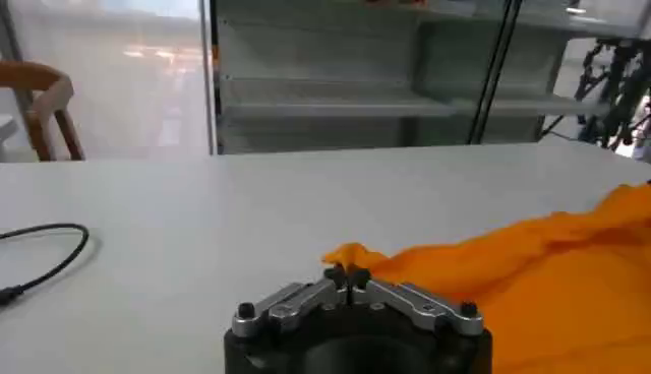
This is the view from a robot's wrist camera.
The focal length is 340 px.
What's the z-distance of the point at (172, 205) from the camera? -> 0.387 m
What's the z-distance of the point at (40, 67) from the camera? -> 1.142 m
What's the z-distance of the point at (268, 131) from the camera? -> 1.454 m
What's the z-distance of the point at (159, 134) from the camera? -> 1.541 m
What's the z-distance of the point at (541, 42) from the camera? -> 1.752 m
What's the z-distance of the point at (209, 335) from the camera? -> 0.238 m
